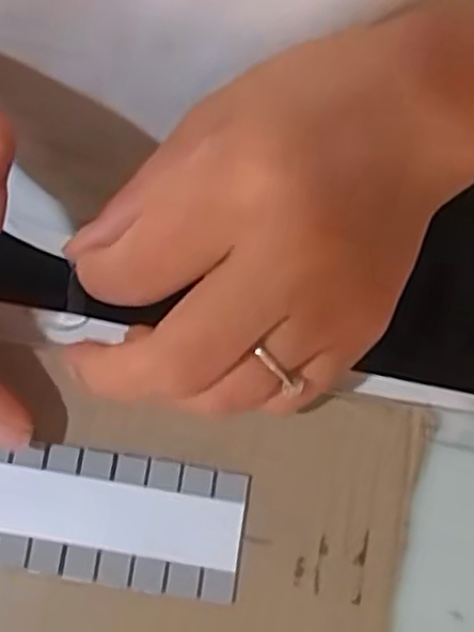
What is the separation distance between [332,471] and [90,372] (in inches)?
3.24

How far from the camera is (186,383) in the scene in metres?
0.185

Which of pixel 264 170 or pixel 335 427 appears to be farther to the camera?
pixel 335 427

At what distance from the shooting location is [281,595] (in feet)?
0.714

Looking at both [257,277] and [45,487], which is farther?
[45,487]

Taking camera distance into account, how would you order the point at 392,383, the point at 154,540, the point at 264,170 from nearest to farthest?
the point at 264,170
the point at 154,540
the point at 392,383

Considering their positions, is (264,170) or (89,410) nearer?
(264,170)

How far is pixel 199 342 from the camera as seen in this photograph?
0.596 feet

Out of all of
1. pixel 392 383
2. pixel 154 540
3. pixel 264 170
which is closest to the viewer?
pixel 264 170

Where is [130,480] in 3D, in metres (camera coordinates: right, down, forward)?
(-0.033, 0.051, 0.221)

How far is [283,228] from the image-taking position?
183 millimetres

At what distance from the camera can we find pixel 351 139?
0.193 meters

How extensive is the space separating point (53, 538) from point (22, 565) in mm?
12

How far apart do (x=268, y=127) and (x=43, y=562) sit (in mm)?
138

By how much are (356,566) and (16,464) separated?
0.357 ft

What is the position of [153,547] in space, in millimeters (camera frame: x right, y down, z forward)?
(-25, 70, 216)

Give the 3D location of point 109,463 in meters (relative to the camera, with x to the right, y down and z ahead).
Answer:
(-0.039, 0.046, 0.222)

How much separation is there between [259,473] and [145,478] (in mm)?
35

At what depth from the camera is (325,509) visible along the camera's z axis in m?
0.226

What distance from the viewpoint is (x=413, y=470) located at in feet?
0.760

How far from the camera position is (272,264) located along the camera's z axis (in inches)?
7.26

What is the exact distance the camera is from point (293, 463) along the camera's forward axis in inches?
8.99

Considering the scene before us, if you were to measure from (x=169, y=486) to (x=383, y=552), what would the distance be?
0.068 metres
